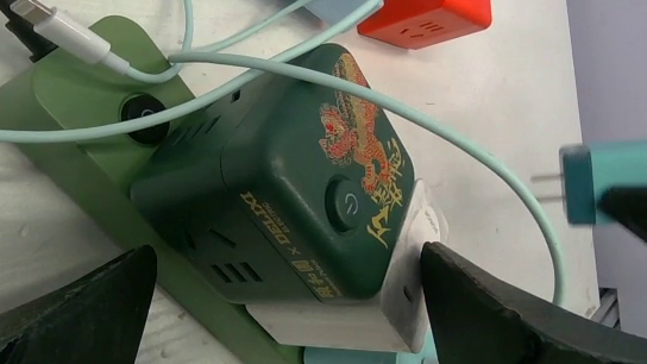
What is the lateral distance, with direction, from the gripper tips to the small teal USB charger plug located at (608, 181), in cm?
right: 15.9
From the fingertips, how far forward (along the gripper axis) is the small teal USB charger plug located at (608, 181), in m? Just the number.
0.072
